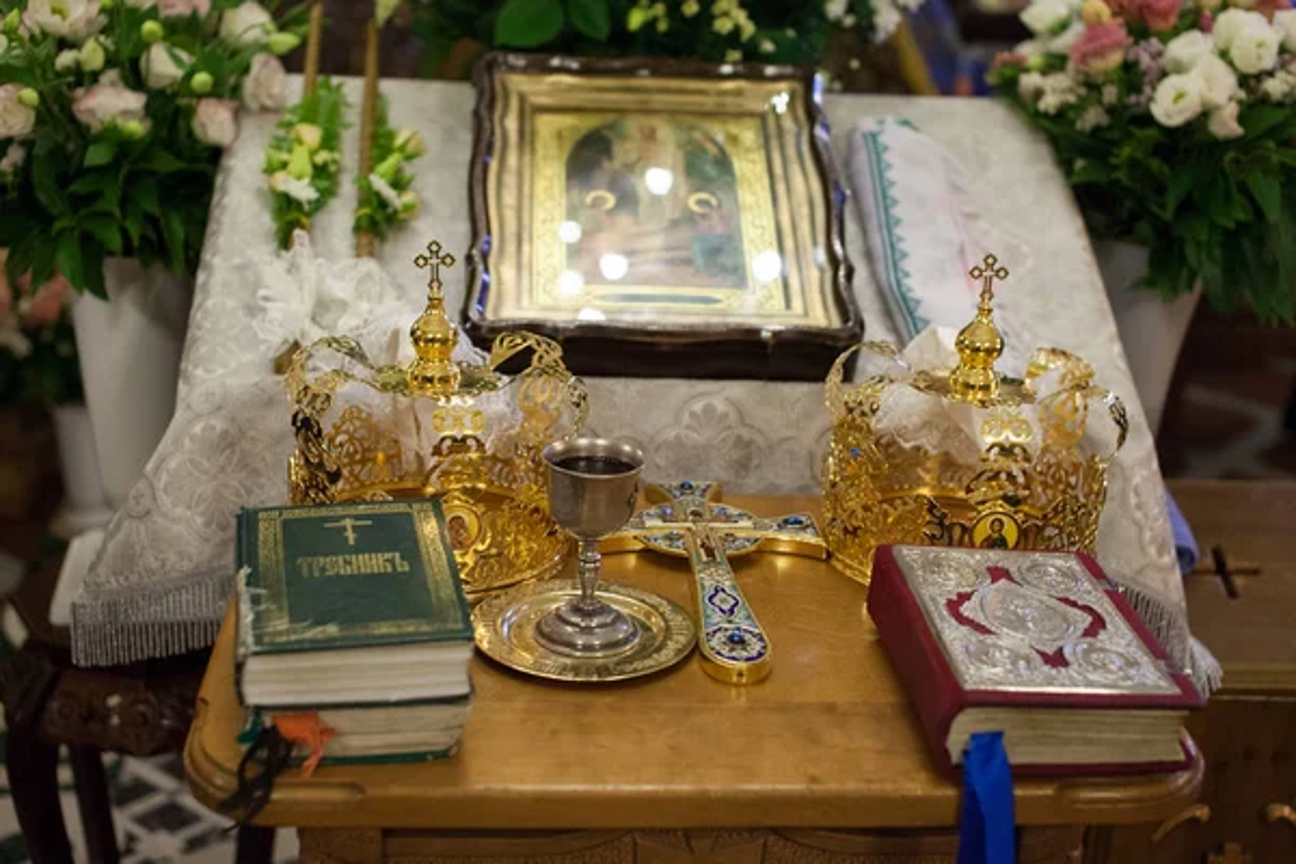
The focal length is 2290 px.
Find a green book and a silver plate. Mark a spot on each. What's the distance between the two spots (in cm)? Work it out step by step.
Green book: at (348, 608), depth ≈ 153.7 cm
Silver plate: at (541, 662), depth ≈ 165.7 cm
Gap across the image ≈ 13.2 cm
Depth gap = 165.7 − 153.7 = 12.0 cm
Total distance = √(gap across the image² + depth gap²) = √(13.2² + 12.0²) = 17.8 cm
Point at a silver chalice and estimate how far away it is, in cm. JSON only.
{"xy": [590, 519], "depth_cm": 163.9}
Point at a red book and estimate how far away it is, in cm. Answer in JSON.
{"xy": [1029, 659], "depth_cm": 157.8}
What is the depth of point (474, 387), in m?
1.814
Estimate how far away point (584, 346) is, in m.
2.058
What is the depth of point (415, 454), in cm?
188.3
